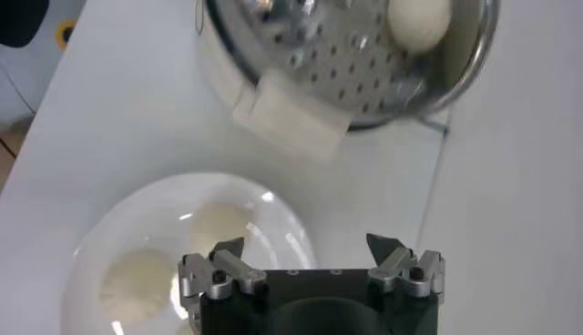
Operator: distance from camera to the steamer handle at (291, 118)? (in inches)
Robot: In camera coordinates, the steamer handle at (291, 118) has a depth of 9.5 in.
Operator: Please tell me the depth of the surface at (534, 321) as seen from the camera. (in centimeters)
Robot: The surface at (534, 321) has a depth from the camera of 53.2 cm.
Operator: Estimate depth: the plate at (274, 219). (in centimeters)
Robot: The range from the camera to the plate at (274, 219) is 42.1 cm.
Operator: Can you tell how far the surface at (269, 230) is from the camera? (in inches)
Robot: The surface at (269, 230) lies at roughly 16.7 in from the camera.
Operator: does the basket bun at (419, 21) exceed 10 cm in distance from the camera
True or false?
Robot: true
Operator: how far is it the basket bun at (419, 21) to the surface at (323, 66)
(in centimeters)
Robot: Going straight from the basket bun at (419, 21) to the surface at (323, 66) covers 11.3 cm.
